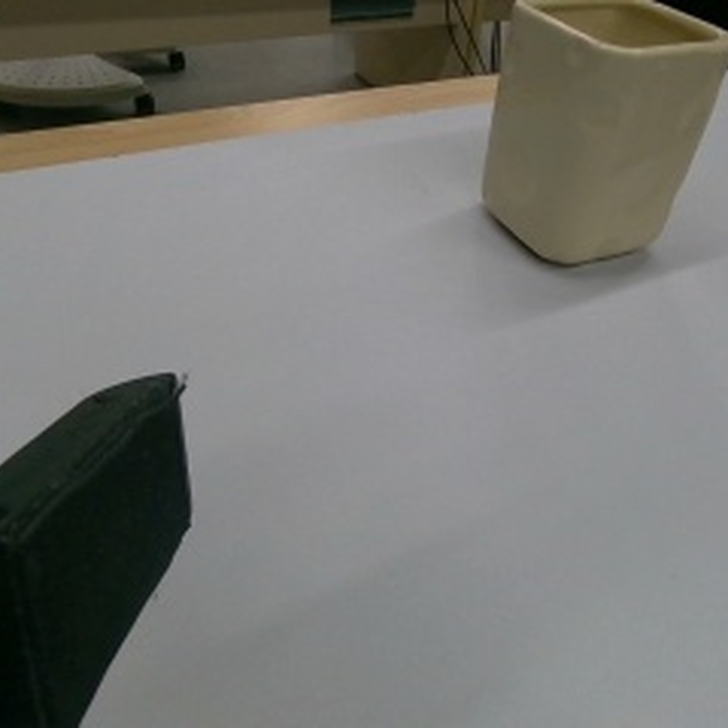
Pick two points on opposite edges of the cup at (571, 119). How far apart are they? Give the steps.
Real size ≈ 9.6 cm
Edges: (498, 93), (689, 163)
Apparent size = sqrt((689 - 498)^2 + (163 - 93)^2) = 203 px
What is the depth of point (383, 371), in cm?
26.7
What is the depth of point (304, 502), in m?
0.218
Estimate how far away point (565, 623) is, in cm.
19.5
